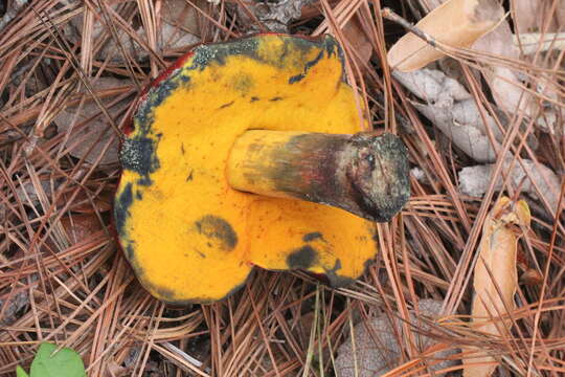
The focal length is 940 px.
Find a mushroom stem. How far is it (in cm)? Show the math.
Pixel: (324, 170)
Edges: (228, 159), (408, 180)
Size in the image = sqrt((408 - 228)^2 + (180 - 159)^2) = 181 px
True size: about 5.7 cm
Distance from the camera = focal length * true size / size in the image = 940 * 5.7 / 181 = 29.6 cm
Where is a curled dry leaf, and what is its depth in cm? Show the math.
Pixel: (517, 178)
Edges: (459, 177), (559, 183)
Size in the image = sqrt((559 - 459)^2 + (183 - 177)^2) = 100 px
True size: about 4.1 cm
Distance from the camera = focal length * true size / size in the image = 940 * 4.1 / 100 = 38.5 cm
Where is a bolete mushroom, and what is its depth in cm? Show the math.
Pixel: (252, 171)
Edges: (116, 223), (390, 135)
Size in the image = sqrt((390 - 116)^2 + (223 - 135)^2) = 288 px
True size: about 9.5 cm
Distance from the camera = focal length * true size / size in the image = 940 * 9.5 / 288 = 31.0 cm
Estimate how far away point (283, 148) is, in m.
0.31
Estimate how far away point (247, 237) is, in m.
0.33
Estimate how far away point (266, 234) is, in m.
0.34
